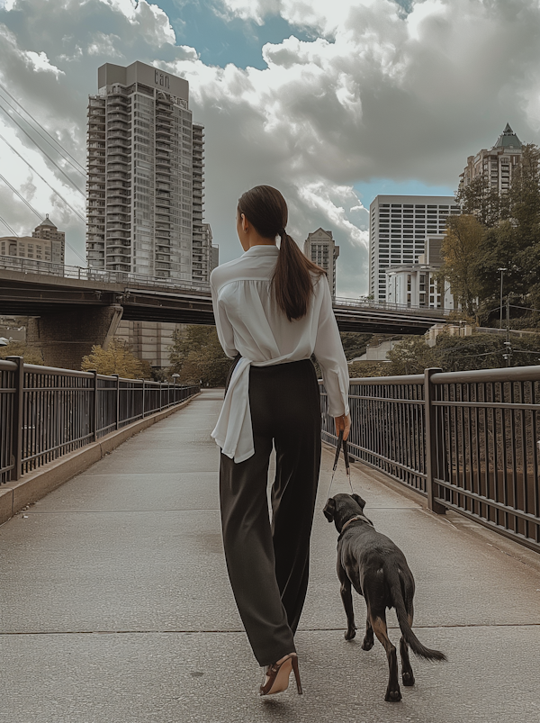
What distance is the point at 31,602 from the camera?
12.6 feet

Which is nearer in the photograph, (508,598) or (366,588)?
(366,588)

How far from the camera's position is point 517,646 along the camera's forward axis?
10.5 feet

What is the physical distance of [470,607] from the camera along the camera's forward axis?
148 inches

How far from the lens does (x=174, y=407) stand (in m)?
30.3

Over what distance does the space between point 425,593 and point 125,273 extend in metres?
66.1

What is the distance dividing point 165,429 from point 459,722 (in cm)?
1609

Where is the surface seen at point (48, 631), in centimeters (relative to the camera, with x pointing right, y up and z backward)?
(-109, -133, -340)

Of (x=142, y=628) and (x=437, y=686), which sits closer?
(x=437, y=686)

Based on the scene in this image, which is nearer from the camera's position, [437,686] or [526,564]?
[437,686]

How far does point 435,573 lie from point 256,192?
9.17 feet

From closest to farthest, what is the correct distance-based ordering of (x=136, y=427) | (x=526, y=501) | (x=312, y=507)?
(x=312, y=507), (x=526, y=501), (x=136, y=427)

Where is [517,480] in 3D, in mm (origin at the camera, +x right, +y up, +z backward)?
(1681, -808, -4703)

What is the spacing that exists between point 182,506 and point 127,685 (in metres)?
4.12

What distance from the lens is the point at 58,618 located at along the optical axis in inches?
141

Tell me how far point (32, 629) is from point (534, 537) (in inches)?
122

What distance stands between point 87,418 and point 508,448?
7.37 meters

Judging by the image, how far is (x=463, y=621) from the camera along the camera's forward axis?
3.54m

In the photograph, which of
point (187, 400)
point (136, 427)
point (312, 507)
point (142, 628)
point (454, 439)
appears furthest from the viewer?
point (187, 400)

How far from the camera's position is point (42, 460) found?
25.8 ft

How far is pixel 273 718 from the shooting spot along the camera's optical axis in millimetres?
2479

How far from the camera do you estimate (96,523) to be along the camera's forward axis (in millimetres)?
5977

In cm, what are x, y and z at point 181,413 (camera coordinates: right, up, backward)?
(-351, -206, -2734)
